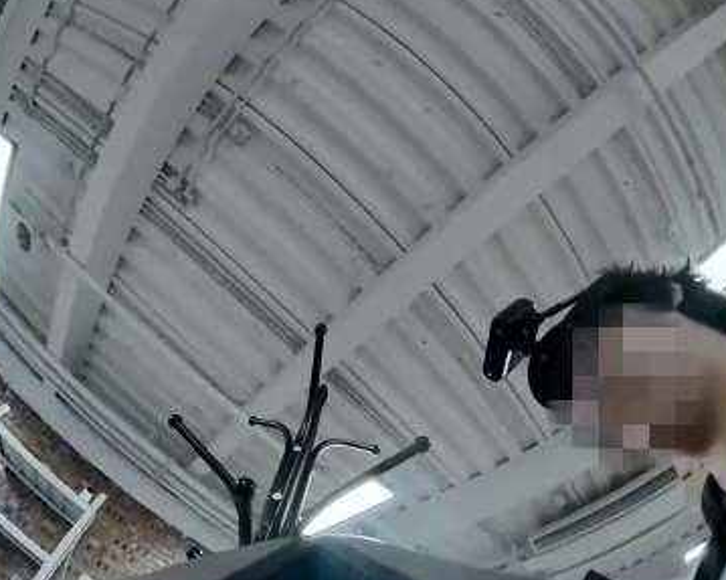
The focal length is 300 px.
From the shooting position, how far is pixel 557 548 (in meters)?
1.848

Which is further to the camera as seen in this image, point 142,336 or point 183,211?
point 142,336

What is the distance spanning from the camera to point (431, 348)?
188.8 centimetres

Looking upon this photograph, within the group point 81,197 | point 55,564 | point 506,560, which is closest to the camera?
point 55,564

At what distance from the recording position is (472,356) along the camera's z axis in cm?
187.9

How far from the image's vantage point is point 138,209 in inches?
69.33

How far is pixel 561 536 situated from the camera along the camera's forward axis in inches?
72.67

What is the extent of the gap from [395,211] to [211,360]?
64.47 inches

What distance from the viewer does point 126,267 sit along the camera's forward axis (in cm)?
191.8

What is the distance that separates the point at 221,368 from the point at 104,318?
1177 mm

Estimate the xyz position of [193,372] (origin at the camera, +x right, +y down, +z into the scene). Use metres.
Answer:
(-1.182, 0.531, 1.859)

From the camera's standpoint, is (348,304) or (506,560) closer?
(348,304)

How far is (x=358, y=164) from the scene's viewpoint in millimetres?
1674

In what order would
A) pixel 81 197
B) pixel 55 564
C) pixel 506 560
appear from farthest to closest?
pixel 506 560 → pixel 81 197 → pixel 55 564

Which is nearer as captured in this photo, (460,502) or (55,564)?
(55,564)

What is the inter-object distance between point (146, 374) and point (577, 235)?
10.685 feet

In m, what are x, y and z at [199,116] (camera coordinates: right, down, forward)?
(-0.901, -1.084, 1.638)

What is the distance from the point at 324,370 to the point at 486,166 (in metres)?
1.417

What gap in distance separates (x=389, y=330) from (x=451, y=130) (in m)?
1.158

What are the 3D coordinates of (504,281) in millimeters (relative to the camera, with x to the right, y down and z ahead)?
(810, -73, 1758)

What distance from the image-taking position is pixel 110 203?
4.825 feet

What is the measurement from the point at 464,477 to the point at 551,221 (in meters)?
1.945

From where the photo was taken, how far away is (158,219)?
1.808 m
